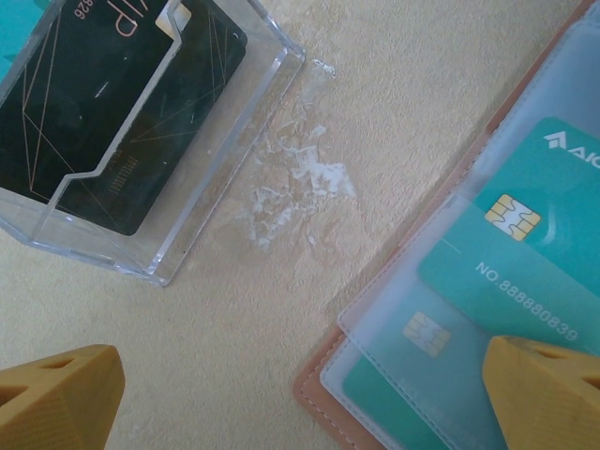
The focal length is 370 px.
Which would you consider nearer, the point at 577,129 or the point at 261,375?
the point at 577,129

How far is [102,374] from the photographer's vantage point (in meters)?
0.087

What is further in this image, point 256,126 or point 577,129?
point 256,126

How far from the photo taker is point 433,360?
10.2 cm

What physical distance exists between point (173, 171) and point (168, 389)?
83mm

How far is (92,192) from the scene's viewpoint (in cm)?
12.5

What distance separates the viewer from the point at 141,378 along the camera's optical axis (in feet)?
0.448

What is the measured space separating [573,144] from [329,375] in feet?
0.307

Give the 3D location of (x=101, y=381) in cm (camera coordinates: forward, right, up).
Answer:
(8.6, -4.6, -3.8)

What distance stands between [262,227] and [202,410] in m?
0.067

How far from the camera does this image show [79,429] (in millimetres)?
78

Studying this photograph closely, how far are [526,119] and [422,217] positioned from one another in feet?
0.132

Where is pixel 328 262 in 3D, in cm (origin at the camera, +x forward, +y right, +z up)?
(12.3, 1.1, -1.3)

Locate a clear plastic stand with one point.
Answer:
[122,122]

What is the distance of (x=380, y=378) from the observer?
107 mm

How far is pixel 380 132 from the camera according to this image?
12.6 cm

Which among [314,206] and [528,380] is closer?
[528,380]

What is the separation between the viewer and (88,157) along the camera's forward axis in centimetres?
12.0
